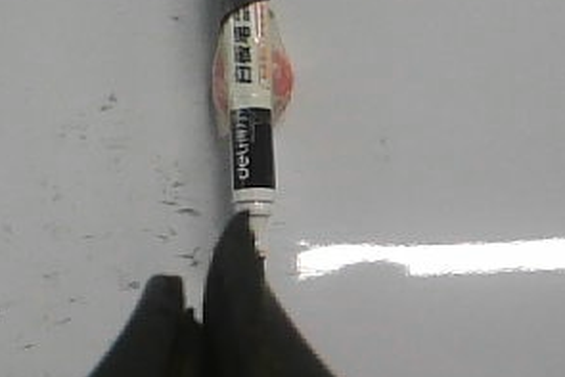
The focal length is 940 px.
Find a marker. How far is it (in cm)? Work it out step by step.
Position in the image: (253, 79)
Endpoints: (215, 73), (292, 73)
Apparent size = 292 - 215 = 77 px
Actual size ≈ 2.8 cm
Depth = focal length * actual size / apparent size = 940 * 2.8 / 77 = 34.2 cm
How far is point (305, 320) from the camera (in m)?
0.328
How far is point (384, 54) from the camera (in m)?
0.346
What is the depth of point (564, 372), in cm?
32.2
